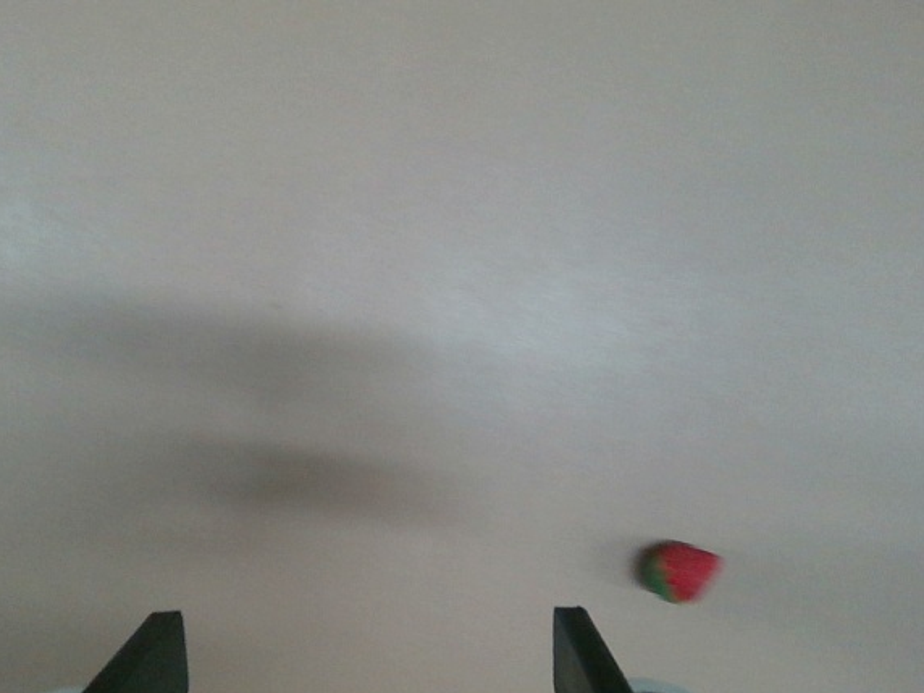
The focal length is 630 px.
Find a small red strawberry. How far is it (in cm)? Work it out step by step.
Location: (677, 572)
Edge pixels: (668, 599), (687, 544)
Size in the image = sqrt((687 - 668)**2 + (599 - 544)**2) = 58 px
Real size ~ 3.3 cm
Distance = focal length * real size / size in the image = 630 * 3.3 / 58 = 35.8 cm
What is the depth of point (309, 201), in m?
0.338
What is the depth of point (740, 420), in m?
0.352
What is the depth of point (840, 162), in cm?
33.5
